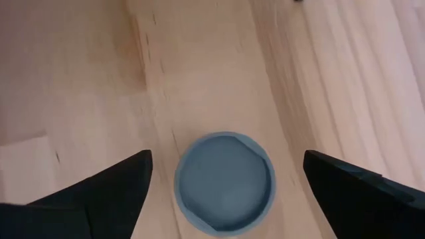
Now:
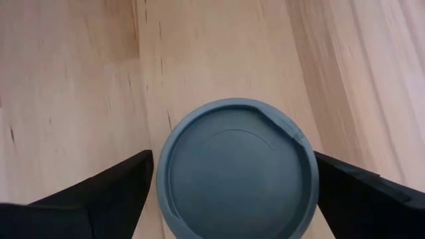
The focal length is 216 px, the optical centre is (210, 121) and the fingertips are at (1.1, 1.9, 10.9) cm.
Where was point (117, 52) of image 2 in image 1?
[129, 86]
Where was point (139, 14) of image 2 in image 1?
[144, 54]
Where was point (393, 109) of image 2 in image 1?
[344, 118]
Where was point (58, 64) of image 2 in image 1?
[85, 99]
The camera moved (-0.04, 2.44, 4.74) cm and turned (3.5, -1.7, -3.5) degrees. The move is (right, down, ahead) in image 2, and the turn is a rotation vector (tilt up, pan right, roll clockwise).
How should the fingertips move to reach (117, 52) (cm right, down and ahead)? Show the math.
Same point in image 1: (129, 86)
Lens distortion: small
With the camera's turn undone = (129, 86) rotated by (-3.5, 1.7, 3.5) degrees = (139, 95)
Disparity in y = 95 - 52 = 43 px
Pixels from centre = 95 - 121 = -26 px
Depth = (focal length * move down - pixels from centre * move ahead) / disparity = (216 * 2.44 - (-26) * 4.74) / 43 = (527.04 - (-123.24)) / 43 = 650.28 / 43 = 15.1 cm
Right of the camera = (x - centre x) * depth / focal length = (117 - 210) * 15.1 / 216 = -6.5 cm
Down from the camera = (y - centre y) * depth / focal length = (52 - 121) * 15.1 / 216 = -4.8 cm
From the fingertips = (right, down, depth) - fingertips = (-6.5, -4.8, 15.1) - (1.1, 1.9, 10.9) = (-7.6, -6.7, 4.2) cm
Between the fingers? no
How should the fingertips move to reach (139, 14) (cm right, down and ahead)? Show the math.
Same point in image 1: (144, 54)
Lens distortion: small
With the camera's turn undone = (144, 54) rotated by (-3.5, 1.7, 3.5) degrees = (156, 65)
Disparity in y = 65 - 14 = 51 px
Pixels from centre = 65 - 121 = -56 px
Depth = (focal length * move down - pixels from centre * move ahead) / disparity = (216 * 2.44 - (-56) * 4.74) / 51 = (527.04 - (-265.44)) / 51 = 792.48 / 51 = 15.5 cm
Right of the camera ~ -5.2 cm
Down from the camera ~ -7.8 cm
From the fingertips = (right, down, depth) - fingertips = (-5.2, -7.8, 15.5) - (1.1, 1.9, 10.9) = (-6.3, -9.7, 4.6) cm
Between the fingers? no
